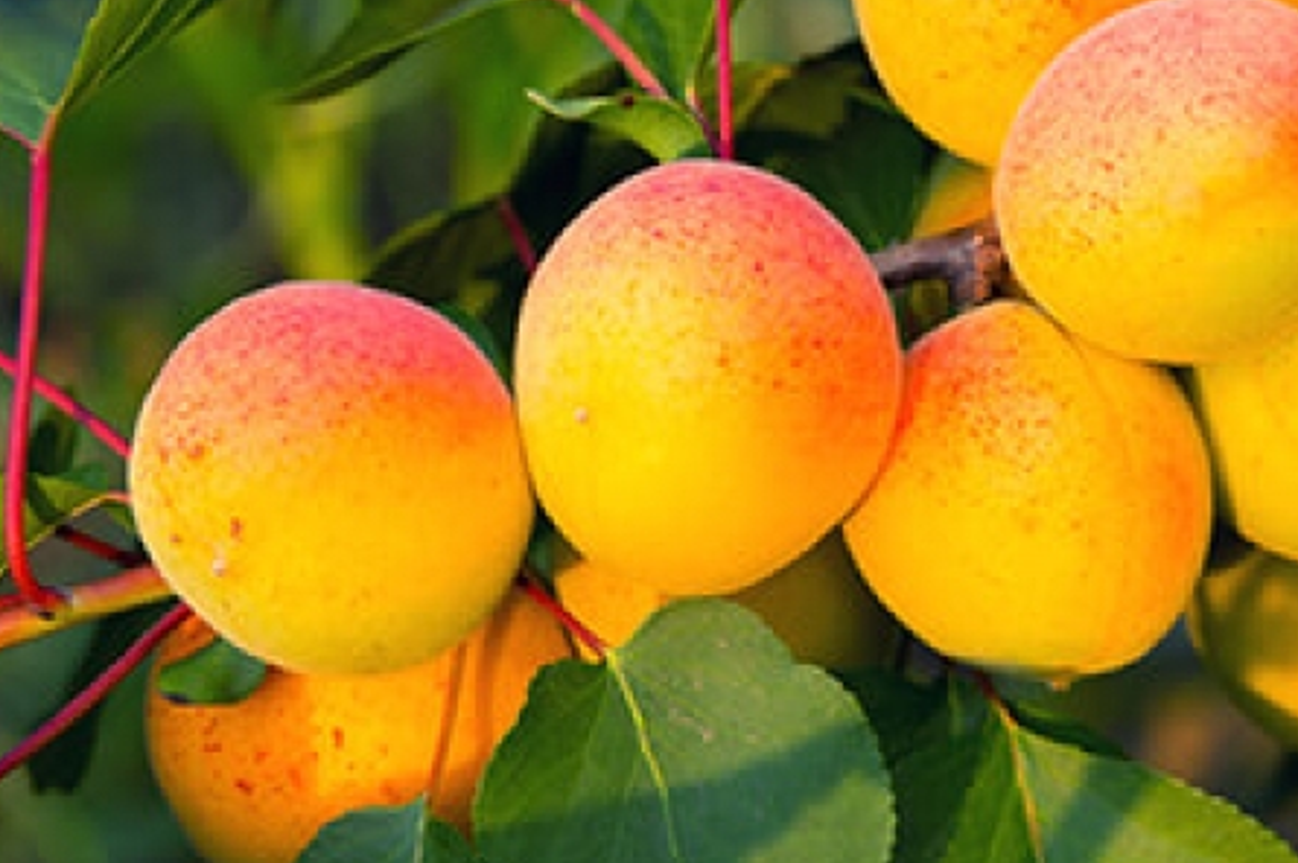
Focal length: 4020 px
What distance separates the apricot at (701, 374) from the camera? 15.9 inches
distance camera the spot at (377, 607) 16.3 inches
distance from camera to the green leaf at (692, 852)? 16.5 inches
